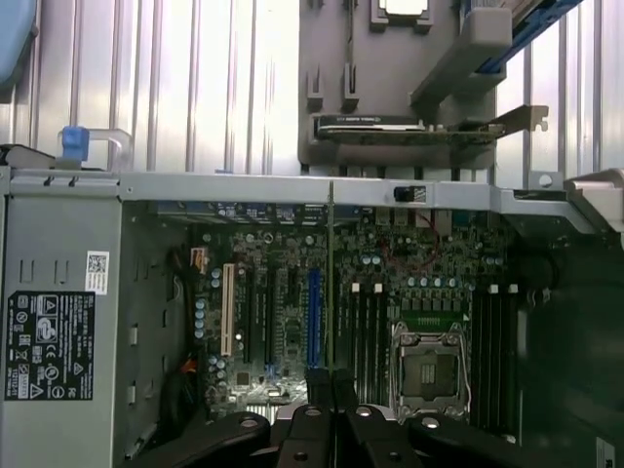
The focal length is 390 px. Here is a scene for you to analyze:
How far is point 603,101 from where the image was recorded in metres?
0.421

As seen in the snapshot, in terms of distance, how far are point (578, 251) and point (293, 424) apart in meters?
0.302

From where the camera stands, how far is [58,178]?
8.84 inches

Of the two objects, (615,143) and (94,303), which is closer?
(94,303)

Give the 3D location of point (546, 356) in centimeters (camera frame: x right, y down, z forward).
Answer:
(21.3, 10.7, 34.3)

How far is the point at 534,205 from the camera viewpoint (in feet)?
0.827

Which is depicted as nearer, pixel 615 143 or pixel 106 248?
pixel 106 248

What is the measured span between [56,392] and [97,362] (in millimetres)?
29

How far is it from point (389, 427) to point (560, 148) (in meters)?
0.432

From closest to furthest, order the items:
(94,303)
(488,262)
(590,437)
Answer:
(94,303) → (590,437) → (488,262)

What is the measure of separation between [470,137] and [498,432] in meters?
0.287

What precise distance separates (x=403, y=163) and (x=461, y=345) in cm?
19.5

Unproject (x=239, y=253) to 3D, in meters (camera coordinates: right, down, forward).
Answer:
(-0.070, 0.014, 0.375)

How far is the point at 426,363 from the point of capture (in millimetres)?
377

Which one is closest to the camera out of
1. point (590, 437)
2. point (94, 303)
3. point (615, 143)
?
point (94, 303)

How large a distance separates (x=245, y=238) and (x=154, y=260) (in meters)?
0.107

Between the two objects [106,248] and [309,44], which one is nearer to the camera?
[106,248]

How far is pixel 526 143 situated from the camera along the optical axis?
0.414 metres

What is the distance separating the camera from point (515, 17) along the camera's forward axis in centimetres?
30.2

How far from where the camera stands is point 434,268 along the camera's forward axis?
1.255 feet

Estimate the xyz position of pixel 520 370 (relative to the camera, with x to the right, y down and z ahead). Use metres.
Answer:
(0.209, 0.133, 0.380)

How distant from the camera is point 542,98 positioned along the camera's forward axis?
41.7 centimetres

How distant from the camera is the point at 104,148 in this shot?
0.858 feet
